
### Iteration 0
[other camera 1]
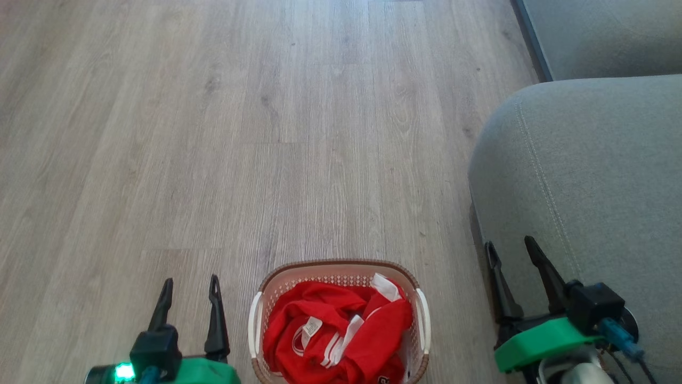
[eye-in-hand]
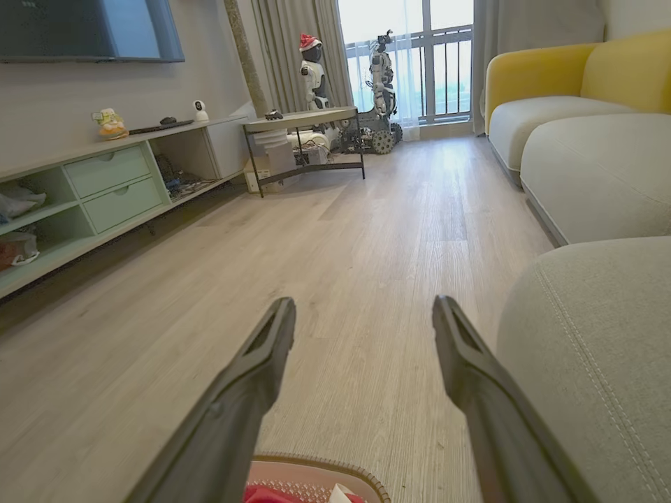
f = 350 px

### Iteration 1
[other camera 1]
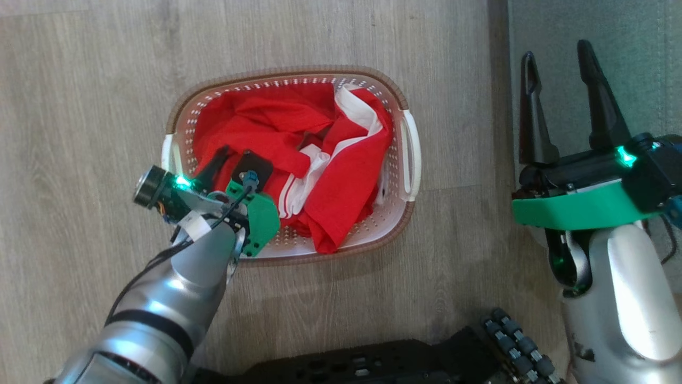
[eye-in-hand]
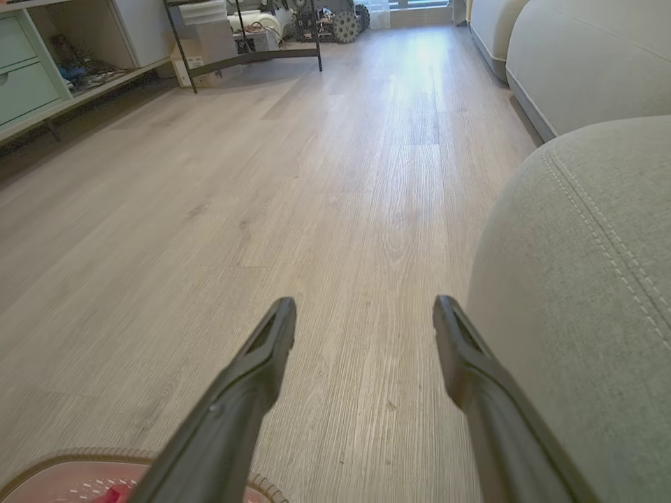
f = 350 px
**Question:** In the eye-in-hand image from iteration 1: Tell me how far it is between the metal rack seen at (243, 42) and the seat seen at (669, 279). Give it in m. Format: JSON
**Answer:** {"result_m": 2.62}

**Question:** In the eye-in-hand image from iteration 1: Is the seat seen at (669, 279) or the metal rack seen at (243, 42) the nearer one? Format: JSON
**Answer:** {"result": "seat"}

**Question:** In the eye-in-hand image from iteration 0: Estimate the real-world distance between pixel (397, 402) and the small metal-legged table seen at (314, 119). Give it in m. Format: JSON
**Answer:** {"result_m": 1.86}

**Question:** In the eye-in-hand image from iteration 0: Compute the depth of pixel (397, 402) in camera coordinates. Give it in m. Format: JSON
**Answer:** {"result_m": 0.72}

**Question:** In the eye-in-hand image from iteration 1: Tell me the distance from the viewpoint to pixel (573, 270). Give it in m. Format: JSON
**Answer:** {"result_m": 0.20}

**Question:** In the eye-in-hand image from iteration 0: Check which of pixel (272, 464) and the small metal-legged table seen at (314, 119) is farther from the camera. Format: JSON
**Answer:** {"result": "small metal-legged table seen at (314, 119)"}

